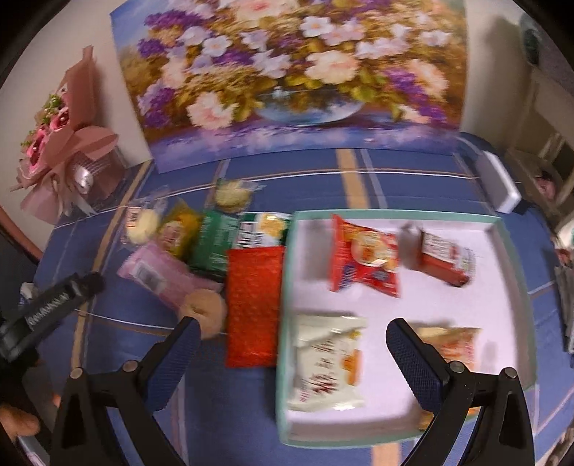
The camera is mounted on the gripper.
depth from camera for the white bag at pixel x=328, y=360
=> Around 0.16 metres.
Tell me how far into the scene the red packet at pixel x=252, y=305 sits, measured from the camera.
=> Maybe 0.20 metres.
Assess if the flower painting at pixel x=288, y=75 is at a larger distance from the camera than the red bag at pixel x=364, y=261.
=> yep
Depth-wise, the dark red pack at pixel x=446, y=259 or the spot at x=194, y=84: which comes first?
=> The dark red pack at pixel x=446, y=259 is the nearer one.
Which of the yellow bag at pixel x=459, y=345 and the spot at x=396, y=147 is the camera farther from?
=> That would be the spot at x=396, y=147.
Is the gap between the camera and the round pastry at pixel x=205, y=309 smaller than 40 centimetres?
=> yep
